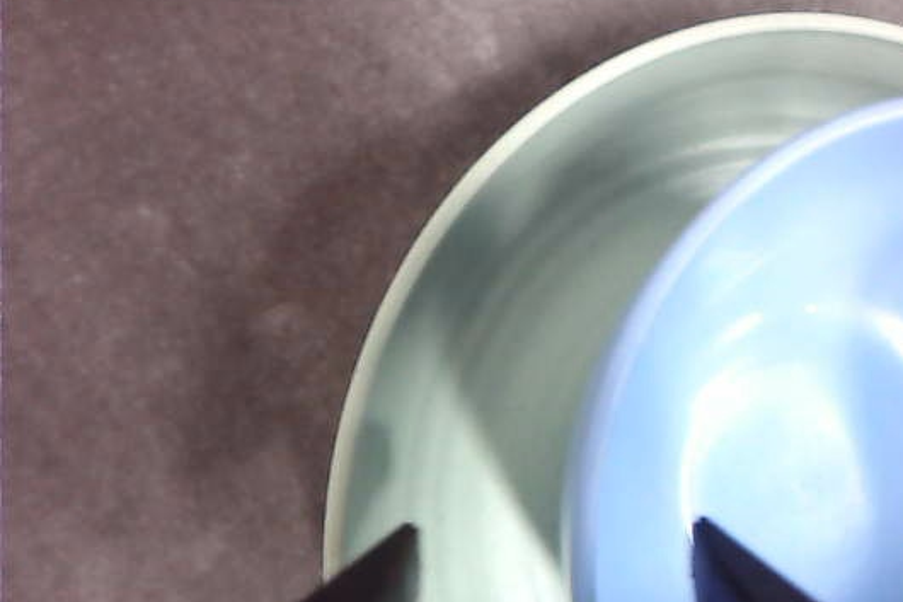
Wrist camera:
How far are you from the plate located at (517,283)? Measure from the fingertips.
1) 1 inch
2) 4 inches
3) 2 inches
3) 2 inches

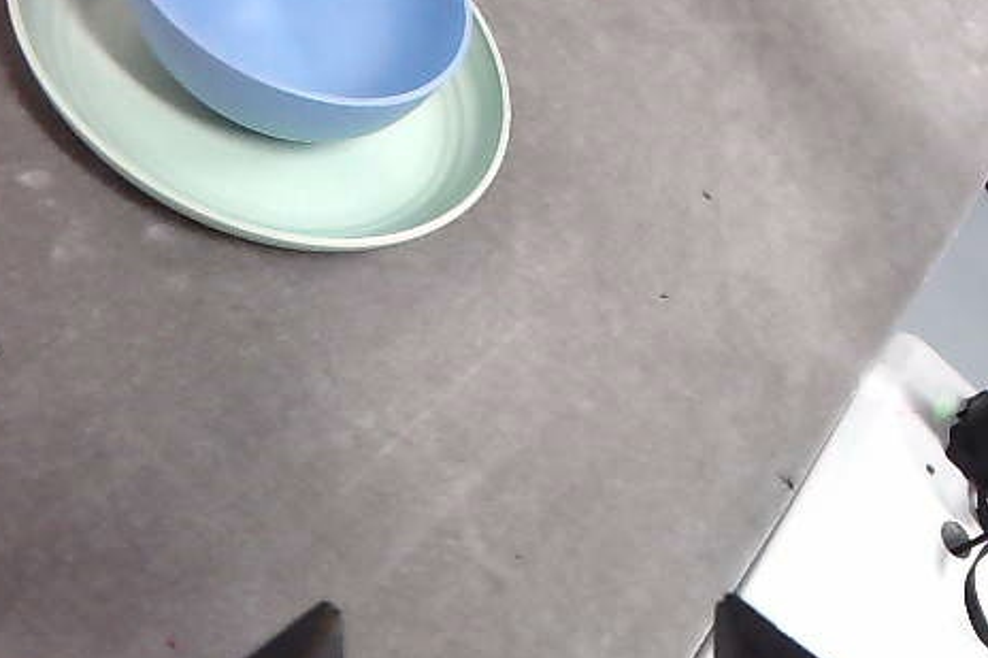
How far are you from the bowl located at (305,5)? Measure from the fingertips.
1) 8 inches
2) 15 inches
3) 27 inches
2) 15 inches

